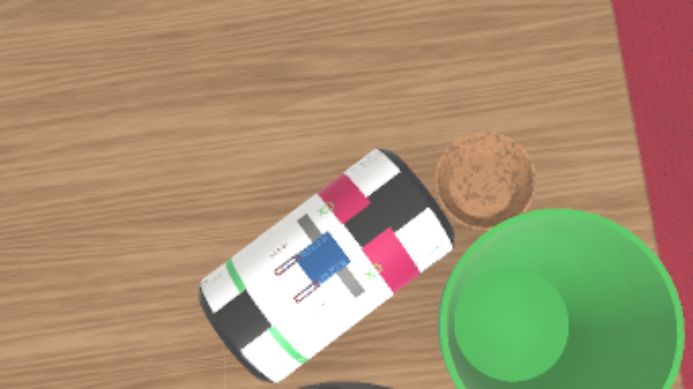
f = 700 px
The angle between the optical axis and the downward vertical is 11°.
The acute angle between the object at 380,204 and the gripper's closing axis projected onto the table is 39°.
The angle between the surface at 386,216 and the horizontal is 4°.
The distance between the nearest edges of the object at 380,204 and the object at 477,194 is 7 mm.
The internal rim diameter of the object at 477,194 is 52 mm.
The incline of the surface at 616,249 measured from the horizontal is 88°.
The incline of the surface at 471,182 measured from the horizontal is 0°.
